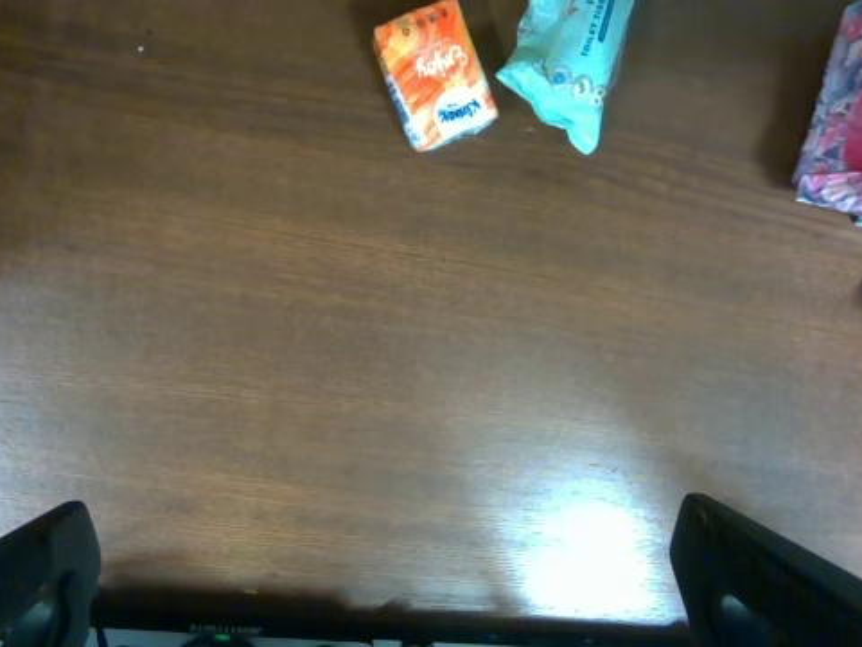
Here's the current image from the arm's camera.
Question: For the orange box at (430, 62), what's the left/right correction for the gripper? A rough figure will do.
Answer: Right: 24 mm.

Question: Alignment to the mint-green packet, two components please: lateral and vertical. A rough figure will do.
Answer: Right: 100 mm, then up: 59 mm.

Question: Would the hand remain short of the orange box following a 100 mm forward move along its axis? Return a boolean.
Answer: True

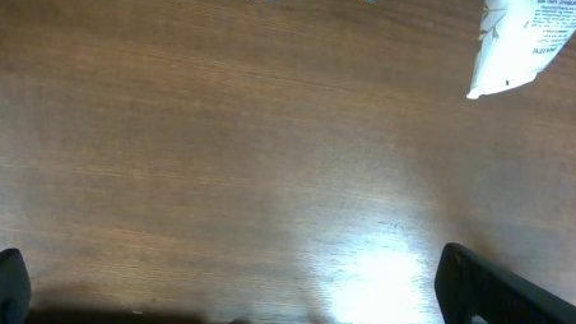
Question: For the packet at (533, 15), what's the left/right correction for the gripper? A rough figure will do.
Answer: Right: 199 mm.

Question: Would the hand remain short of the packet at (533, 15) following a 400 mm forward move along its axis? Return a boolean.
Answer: False

